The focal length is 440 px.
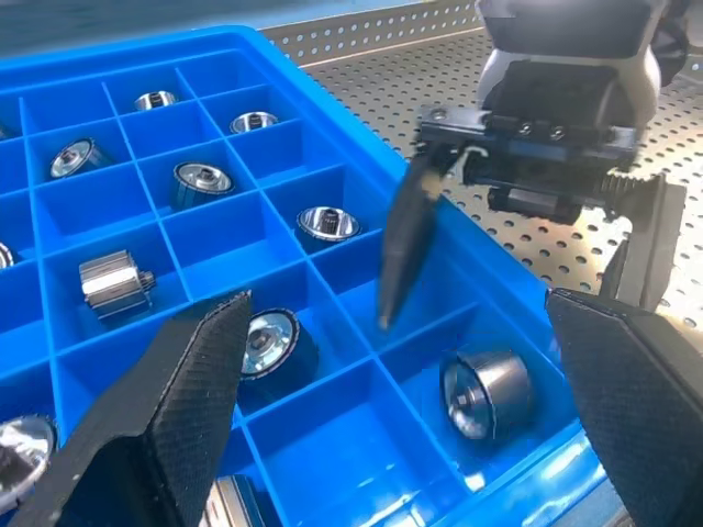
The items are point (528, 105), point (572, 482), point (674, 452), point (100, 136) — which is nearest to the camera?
point (674, 452)

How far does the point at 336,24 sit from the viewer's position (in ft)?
1.452

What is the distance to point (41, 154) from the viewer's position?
25.4 centimetres

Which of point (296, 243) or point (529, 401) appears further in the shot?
point (296, 243)

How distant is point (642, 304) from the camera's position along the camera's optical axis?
0.122 metres

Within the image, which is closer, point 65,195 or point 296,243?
point 296,243

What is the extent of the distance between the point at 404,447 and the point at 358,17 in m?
0.444

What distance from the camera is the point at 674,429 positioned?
61 mm

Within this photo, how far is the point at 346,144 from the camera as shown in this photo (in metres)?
0.230

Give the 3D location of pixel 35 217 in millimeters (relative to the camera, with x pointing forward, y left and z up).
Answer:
(204, 153, 23)

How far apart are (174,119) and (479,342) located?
23.8 centimetres

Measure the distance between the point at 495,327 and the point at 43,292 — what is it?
183 millimetres

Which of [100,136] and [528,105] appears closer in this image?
[528,105]

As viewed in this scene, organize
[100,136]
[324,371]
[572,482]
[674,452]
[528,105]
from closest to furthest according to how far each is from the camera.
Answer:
[674,452]
[572,482]
[528,105]
[324,371]
[100,136]

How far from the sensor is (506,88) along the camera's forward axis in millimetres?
146

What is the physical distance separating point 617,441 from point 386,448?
106mm

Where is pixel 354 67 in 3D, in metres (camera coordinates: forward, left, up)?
(0.447, -0.003, 0.209)

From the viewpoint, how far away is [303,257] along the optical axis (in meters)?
0.188

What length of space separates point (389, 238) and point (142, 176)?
0.149m

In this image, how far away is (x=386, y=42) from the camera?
48.2 cm

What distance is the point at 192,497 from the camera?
0.220ft

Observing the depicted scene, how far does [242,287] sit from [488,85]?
12.7cm

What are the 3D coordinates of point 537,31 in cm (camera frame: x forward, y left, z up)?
(12.1, -5.4, 6.8)
